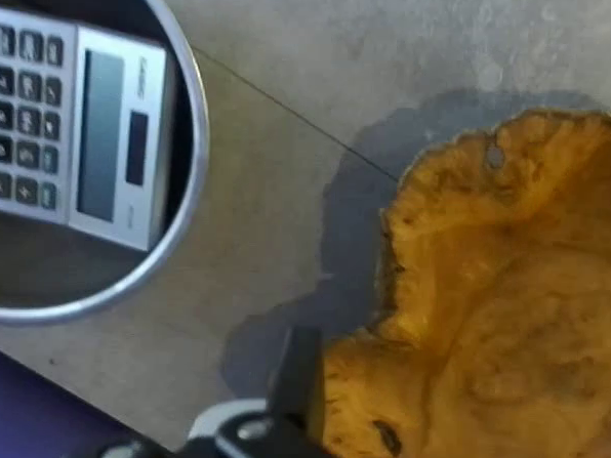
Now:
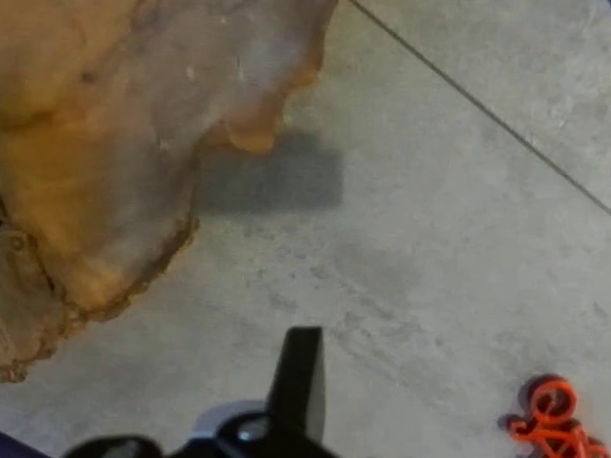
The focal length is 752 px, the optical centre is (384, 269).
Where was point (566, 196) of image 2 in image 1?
out of view
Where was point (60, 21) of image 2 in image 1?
[564, 424]
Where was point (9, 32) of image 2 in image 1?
[536, 432]
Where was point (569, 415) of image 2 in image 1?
out of view
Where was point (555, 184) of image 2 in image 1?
out of view
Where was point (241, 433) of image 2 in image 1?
on the gripper
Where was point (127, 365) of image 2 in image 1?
out of view
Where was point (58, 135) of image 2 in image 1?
out of view
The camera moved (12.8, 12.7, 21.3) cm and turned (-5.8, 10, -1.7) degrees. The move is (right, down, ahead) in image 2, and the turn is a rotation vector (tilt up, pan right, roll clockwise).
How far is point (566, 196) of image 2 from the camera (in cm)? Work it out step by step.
In image 1: out of view, so can't triangulate
Estimated depth ≈ 29.5 cm
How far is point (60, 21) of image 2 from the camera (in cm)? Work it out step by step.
In image 1: (564, 424)
Lens distortion: small
Corrected for the turn = (564, 424) rotated by (5.8, -10, 1.7) degrees = (424, 346)
Shift in x = 424 − 60 = 364 px
Pixels from centre = 424 − 384 = 40 px
Depth = (focal length × move right − pixels from centre × move ahead) ÷ shift = (752 × 12.8 − 40 × 21.3) ÷ 364 = (9625.6 − 852) ÷ 364 = 8773.6 ÷ 364 = 24.1 cm
